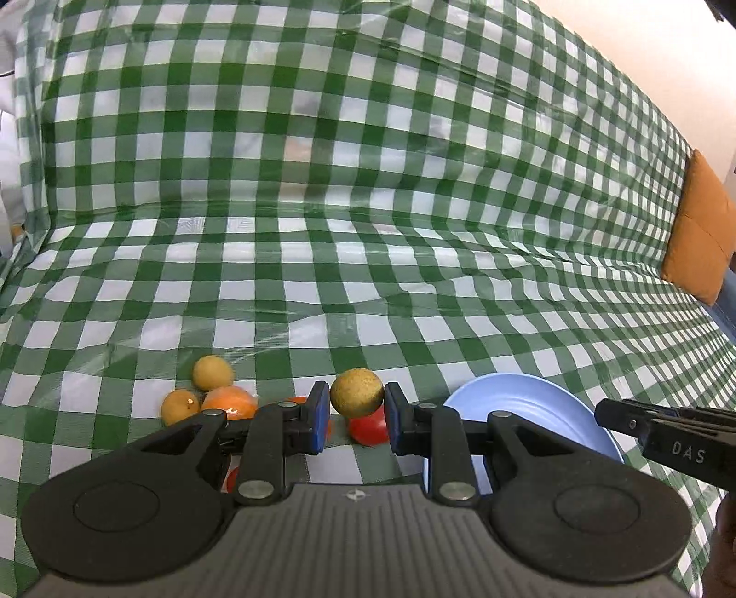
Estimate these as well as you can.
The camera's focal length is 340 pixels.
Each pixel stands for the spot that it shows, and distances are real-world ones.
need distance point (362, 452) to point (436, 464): 16.4 cm
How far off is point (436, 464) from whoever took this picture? 6.9 cm
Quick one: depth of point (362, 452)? 21.9 cm
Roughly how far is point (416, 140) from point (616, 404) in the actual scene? 38.2 cm
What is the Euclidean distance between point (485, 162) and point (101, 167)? 51.6 cm
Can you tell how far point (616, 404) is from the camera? 16.0 cm
